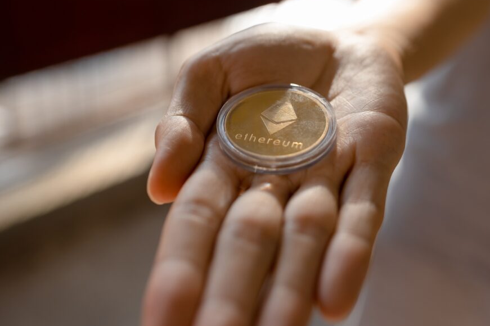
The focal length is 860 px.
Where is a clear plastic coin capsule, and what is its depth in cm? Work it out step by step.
Pixel: (276, 128)
Edge pixels: (217, 130), (335, 125)
Span in the image = sqrt((335 - 217)**2 + (130 - 125)**2) = 118 px
True span ~ 4.5 cm
Distance from the camera = focal length * true span / span in the image = 860 * 4.5 / 118 = 32.8 cm
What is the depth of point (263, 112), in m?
0.34
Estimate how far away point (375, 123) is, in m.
0.31
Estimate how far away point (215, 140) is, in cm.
31.8
